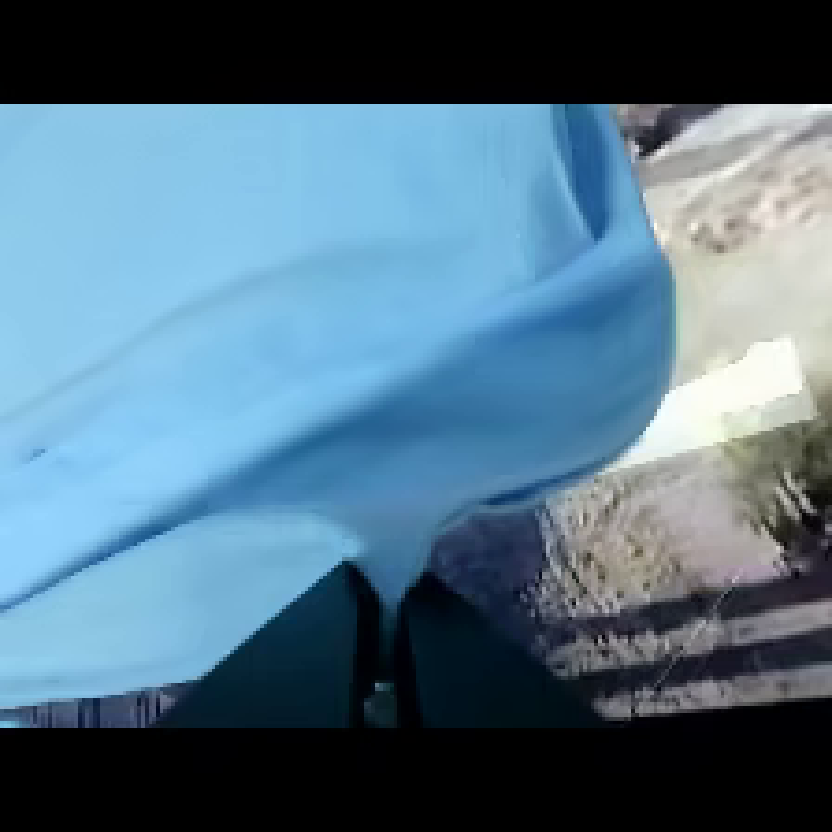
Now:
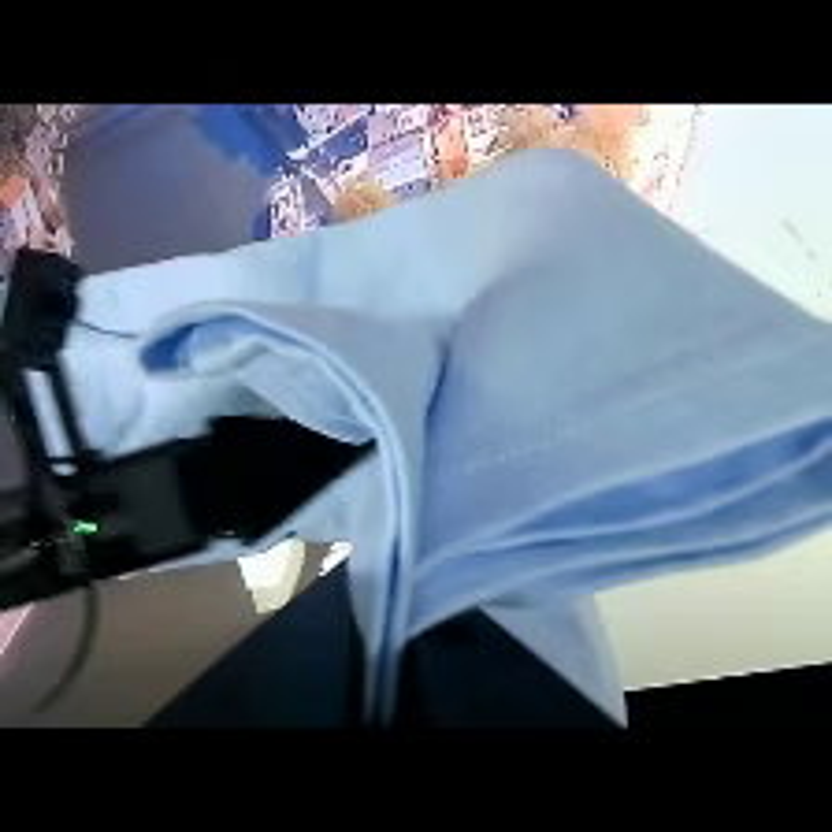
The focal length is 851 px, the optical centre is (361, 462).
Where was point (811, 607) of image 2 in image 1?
out of view
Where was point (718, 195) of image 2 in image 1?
out of view
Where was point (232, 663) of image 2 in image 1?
on the gripper
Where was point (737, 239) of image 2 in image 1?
out of view
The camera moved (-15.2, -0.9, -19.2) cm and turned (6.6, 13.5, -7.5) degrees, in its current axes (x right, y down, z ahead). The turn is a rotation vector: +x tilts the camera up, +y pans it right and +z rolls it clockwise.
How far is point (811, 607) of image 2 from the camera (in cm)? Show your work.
In image 1: out of view, so can't triangulate
Depth by eye ≈ 44.0 cm
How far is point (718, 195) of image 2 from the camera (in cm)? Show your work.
In image 1: out of view, so can't triangulate
Depth by eye ≈ 42.6 cm
